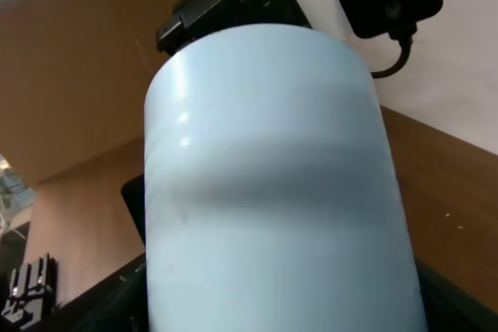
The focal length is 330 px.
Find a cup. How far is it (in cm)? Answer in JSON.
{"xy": [276, 190], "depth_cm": 6.9}
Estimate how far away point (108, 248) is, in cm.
60.5
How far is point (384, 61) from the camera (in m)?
0.679
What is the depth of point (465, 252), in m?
0.430
